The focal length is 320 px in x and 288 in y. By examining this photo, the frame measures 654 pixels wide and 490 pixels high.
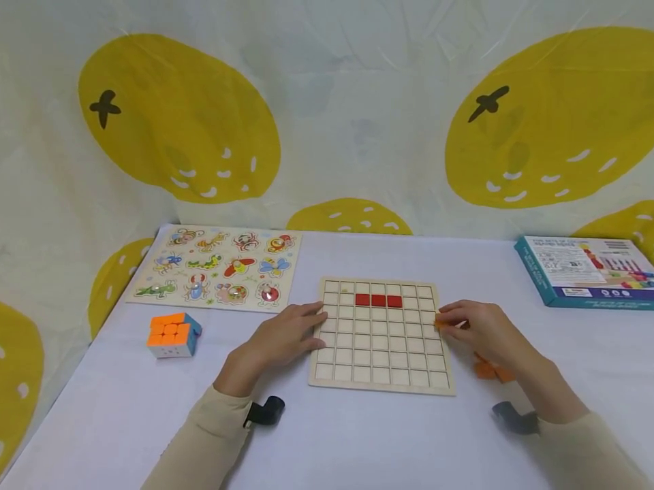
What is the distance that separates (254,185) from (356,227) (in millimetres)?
234

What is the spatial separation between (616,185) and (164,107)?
79.1cm

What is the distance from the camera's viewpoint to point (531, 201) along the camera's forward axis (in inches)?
24.17

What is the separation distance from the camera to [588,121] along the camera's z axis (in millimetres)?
486

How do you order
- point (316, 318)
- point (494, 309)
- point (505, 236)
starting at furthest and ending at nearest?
point (505, 236), point (316, 318), point (494, 309)

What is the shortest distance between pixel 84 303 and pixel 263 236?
1.116 ft

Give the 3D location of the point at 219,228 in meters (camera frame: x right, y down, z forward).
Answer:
(-0.247, -0.042, 0.730)

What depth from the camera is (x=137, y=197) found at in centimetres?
62.2

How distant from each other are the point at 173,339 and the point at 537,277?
65.0cm

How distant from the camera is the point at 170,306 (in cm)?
58.4

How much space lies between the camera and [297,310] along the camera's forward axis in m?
0.528

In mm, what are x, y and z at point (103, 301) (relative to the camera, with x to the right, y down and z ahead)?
(-404, 114, 579)

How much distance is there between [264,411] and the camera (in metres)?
0.440

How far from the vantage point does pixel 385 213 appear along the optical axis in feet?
2.163

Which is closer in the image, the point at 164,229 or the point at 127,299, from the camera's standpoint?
the point at 127,299

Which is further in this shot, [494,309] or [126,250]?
[126,250]

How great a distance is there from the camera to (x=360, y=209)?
657mm

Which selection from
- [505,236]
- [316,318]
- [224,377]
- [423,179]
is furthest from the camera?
[505,236]

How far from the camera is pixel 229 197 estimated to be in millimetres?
663

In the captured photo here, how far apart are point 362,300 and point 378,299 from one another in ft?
0.098

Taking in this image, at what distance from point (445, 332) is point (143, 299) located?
541 millimetres

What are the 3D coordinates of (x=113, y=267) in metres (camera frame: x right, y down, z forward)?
(-0.398, 0.046, 0.598)

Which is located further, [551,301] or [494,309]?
[551,301]
